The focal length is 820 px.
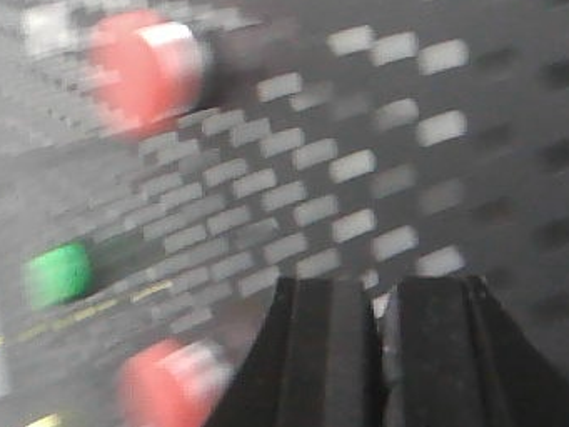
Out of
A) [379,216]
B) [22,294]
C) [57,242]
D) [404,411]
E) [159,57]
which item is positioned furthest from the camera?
[22,294]

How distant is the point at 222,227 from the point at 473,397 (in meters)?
0.195

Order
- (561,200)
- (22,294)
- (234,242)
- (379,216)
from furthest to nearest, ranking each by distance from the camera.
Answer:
(22,294)
(234,242)
(379,216)
(561,200)

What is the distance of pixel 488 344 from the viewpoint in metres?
0.093

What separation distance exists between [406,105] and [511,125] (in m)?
0.030

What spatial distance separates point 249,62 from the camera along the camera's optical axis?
0.778 ft

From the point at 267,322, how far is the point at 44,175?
0.346 m

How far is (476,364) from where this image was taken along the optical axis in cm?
8.9

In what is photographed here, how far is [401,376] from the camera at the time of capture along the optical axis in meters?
0.089

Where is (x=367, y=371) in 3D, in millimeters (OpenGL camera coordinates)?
(9, -17, -90)

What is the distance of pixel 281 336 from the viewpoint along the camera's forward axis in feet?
0.323

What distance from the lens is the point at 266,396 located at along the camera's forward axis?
0.290 feet

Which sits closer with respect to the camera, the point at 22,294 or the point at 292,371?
the point at 292,371

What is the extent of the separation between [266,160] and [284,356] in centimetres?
15.2

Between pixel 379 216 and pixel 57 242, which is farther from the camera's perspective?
pixel 57 242

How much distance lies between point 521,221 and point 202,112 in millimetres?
126

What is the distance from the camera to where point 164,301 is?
1.068ft

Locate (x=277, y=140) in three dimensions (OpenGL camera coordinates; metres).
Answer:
(-0.002, 0.020, -0.234)

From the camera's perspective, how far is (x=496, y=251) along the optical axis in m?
0.178

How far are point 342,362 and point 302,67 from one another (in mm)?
138

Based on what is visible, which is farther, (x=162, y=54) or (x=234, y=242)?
(x=234, y=242)

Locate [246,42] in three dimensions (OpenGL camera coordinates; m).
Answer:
(-0.011, 0.049, -0.236)

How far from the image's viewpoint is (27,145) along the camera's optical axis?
0.443 metres
